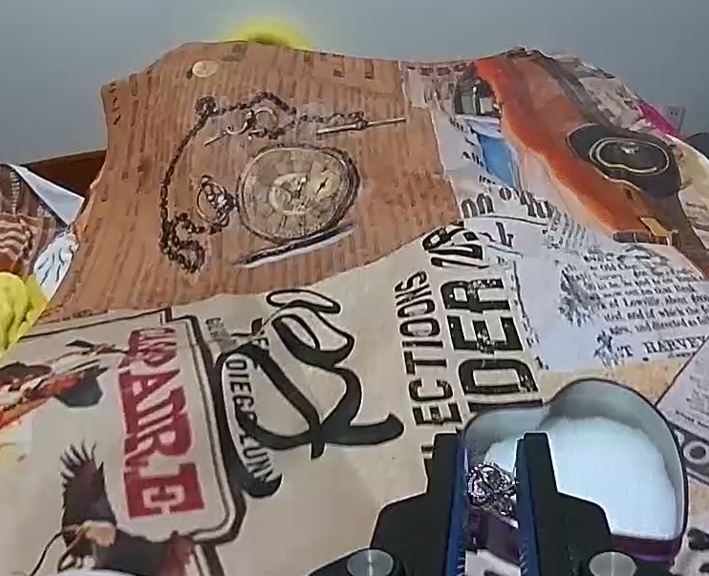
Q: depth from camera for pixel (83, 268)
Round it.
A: approx. 57 centimetres
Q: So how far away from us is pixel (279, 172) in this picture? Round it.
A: approx. 63 centimetres
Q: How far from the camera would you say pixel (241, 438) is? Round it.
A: approx. 30 centimetres
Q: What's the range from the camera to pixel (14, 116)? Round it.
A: approx. 141 centimetres
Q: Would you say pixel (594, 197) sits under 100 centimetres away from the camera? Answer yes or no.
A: yes
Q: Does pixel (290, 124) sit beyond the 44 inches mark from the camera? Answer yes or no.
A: no
